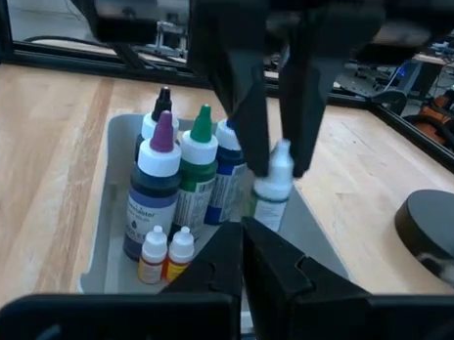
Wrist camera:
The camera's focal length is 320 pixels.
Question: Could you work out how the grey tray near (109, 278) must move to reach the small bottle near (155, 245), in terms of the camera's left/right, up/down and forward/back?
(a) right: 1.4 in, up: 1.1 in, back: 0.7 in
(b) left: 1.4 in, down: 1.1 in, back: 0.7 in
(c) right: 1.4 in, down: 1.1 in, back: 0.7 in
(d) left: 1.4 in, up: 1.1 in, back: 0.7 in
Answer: (a) right: 1.4 in, up: 1.1 in, back: 0.7 in

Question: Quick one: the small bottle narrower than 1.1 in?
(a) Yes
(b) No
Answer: (a) Yes

